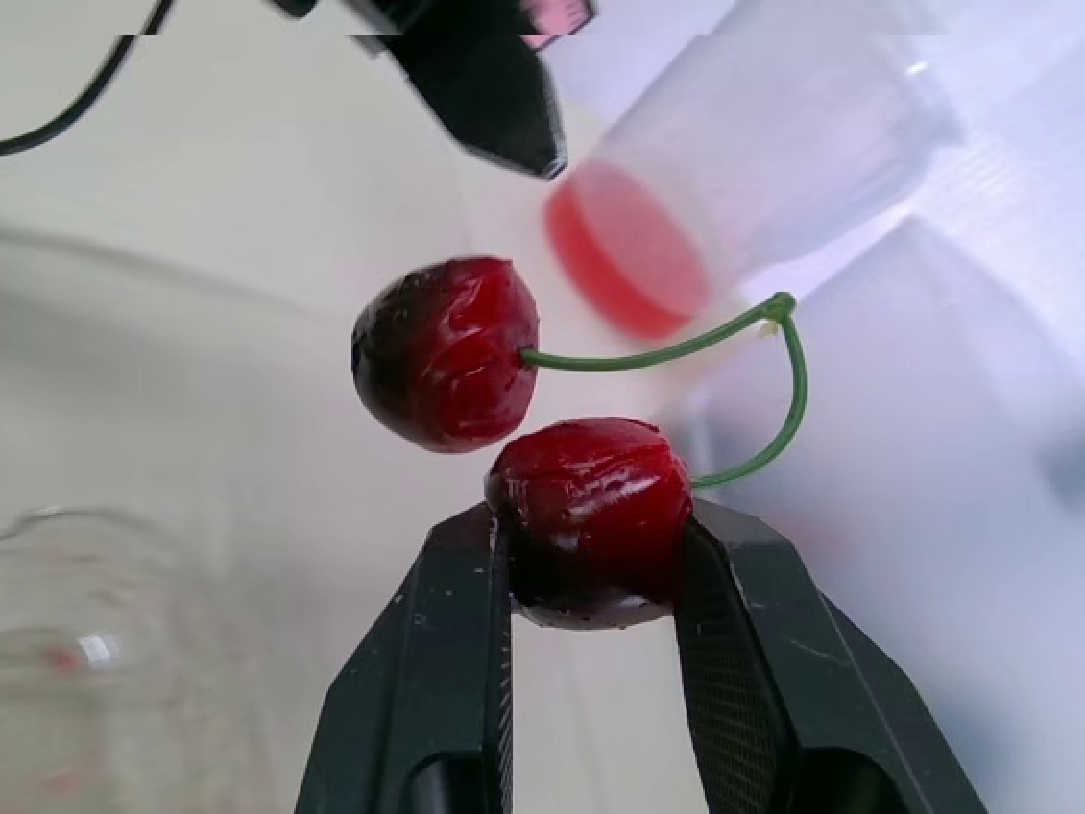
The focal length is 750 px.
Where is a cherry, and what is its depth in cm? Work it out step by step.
Pixel: (444, 375)
Edges: (444, 263), (444, 452)
Size in pixels = 452 - 263 = 189 px
True size: about 2.7 cm
Distance = focal length * true size / size in pixels = 750 * 2.7 / 189 = 10.7 cm
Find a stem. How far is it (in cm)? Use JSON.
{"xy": [532, 359], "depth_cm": 11.0}
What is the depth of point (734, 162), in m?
0.505
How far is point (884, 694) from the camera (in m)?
0.062
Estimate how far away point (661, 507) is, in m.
0.087
